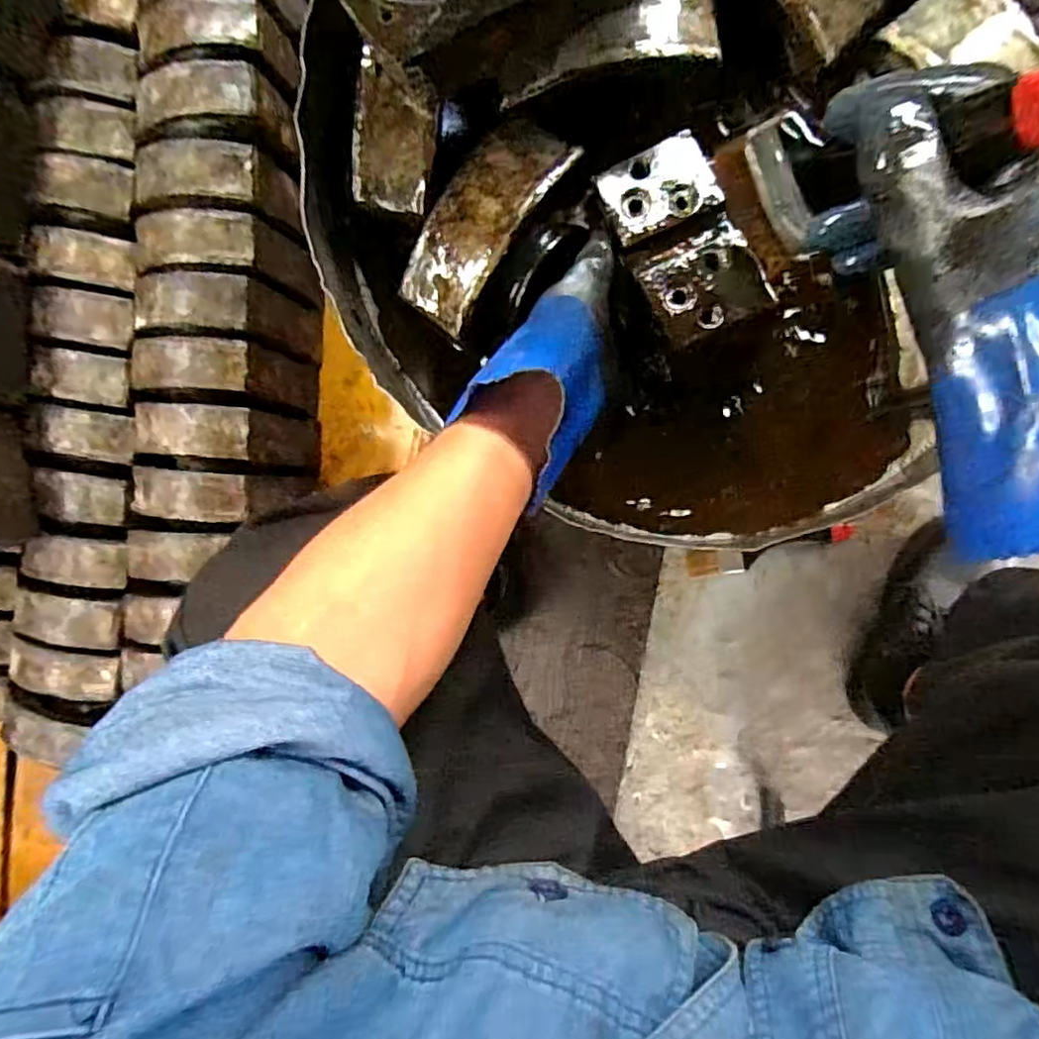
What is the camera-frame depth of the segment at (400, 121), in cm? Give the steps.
Edge pixels: (397, 64), (385, 212)
True size across the view: about 10.8 cm
Apparent size = sqrt((397 - 385)^2 + (212 - 64)^2) = 148 px
Focal length: about 610 px
Distance = focal length * true size / apparent size = 610 * 10.8 / 148 = 44.5 cm
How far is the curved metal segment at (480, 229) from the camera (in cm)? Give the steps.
Edge pixels: (543, 129), (420, 311)
True size across the view: about 16.0 cm
Apparent size = sqrt((543 - 420)^2 + (311 - 129)^2) = 220 px
Distance = focal length * true size / apparent size = 610 * 16.0 / 220 = 44.4 cm
